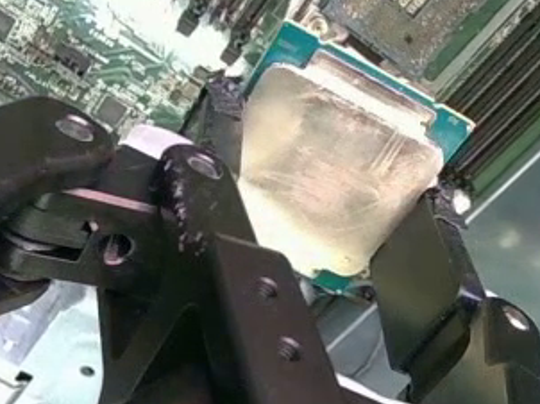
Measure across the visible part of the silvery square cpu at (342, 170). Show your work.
Real size ≈ 4.1 cm
Opposite edges: (243, 110), (408, 210)
Size in the image = √((408 − 243)² + (210 − 110)²) = 193 px
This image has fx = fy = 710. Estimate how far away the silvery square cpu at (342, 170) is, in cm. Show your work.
Distance = focal length × real size / size in the image = 710 × 4.1 / 193 = 15.1 cm
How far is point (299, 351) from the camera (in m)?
0.079
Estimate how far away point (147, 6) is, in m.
0.291
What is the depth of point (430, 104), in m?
0.142
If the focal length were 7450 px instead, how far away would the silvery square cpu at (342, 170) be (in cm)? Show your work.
Distance = focal length × real size / size in the image = 7450 × 4.1 / 193 = 158.3 cm
